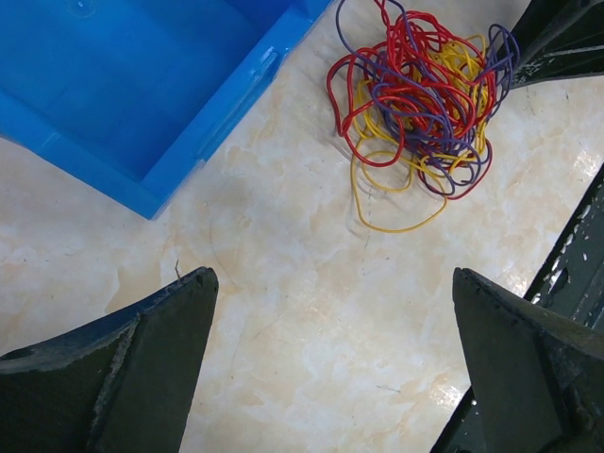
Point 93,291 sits 10 inches from the camera.
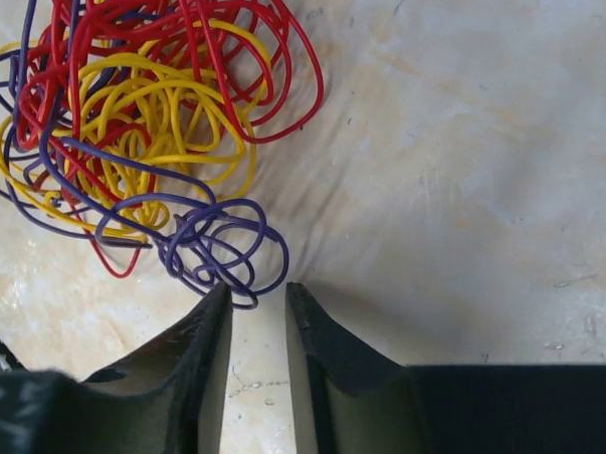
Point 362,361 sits 3 inches from the camera.
